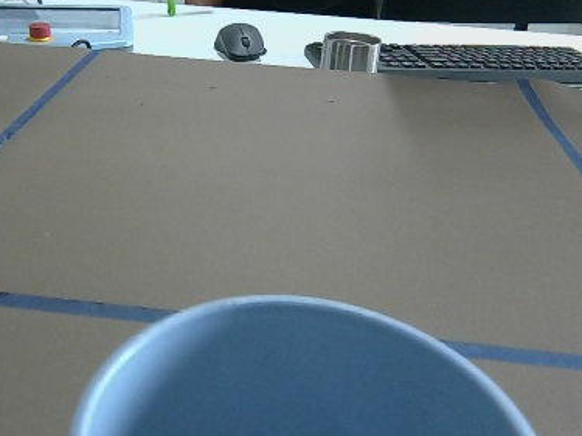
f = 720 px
1. From where this photo was taken, how far away is the surface at (239, 196)?
43.2 centimetres
2. camera to the surface at (98, 33) longer than camera to the surface at (0, 98)? (yes/no)
yes
3. What's nearer the camera in this picture, the surface at (540, 100) or the surface at (90, 33)?
the surface at (540, 100)
4. Is the surface at (56, 193) at less than 32 centimetres from the camera? (yes/no)
no
5. From where this photo was taken, how far away is the surface at (485, 151)?
53.2 centimetres
6. Find the real distance, not the image one, between the surface at (56, 193) and the surface at (485, 151).
30.4 centimetres
7. If you stretched a string from the surface at (0, 98) straight to the surface at (90, 33), how long would it be?
48.1 centimetres
8. Roughly how far is the surface at (239, 196) from the surface at (98, 33) in the actual scene?
65.8 centimetres
